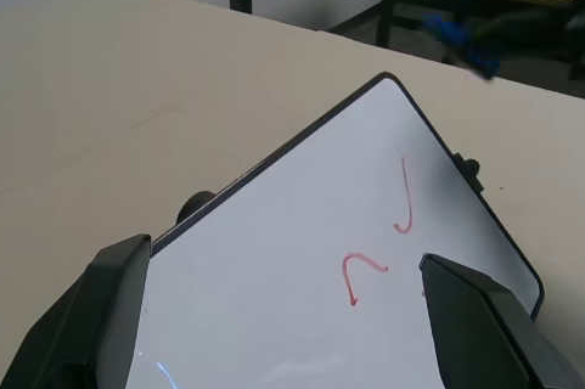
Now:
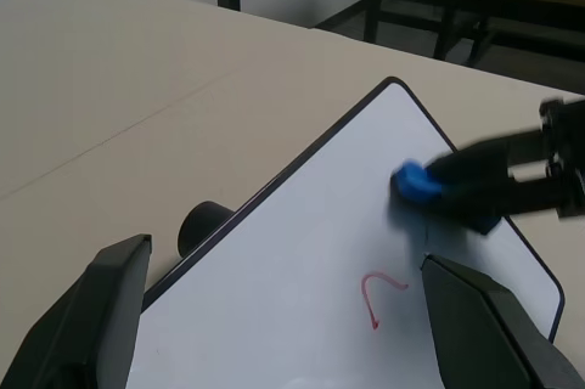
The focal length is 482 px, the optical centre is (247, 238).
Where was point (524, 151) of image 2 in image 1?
moved
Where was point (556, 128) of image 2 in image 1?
moved
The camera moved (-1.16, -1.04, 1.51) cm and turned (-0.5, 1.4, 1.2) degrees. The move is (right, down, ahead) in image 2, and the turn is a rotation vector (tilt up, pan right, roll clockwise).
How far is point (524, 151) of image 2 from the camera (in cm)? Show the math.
In image 1: it moved, so can't triangulate
Depth by eye ≈ 26.6 cm
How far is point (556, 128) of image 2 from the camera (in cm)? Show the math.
In image 1: it moved, so can't triangulate
Depth by eye ≈ 25.5 cm
